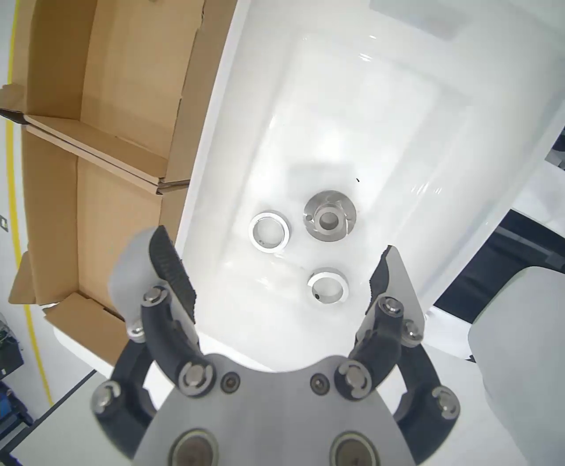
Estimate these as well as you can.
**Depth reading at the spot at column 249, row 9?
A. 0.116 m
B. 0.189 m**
B

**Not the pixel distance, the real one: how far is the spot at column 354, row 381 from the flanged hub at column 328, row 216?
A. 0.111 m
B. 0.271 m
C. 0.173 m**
C

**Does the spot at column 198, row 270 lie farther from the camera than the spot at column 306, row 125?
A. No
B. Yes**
B

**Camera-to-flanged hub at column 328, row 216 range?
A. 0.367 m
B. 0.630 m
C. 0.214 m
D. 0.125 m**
C

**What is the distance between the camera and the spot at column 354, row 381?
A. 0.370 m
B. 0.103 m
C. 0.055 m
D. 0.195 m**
C

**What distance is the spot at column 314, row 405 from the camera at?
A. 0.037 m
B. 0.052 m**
B

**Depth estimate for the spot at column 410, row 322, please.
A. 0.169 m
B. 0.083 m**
B

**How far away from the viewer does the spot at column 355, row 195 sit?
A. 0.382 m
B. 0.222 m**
B

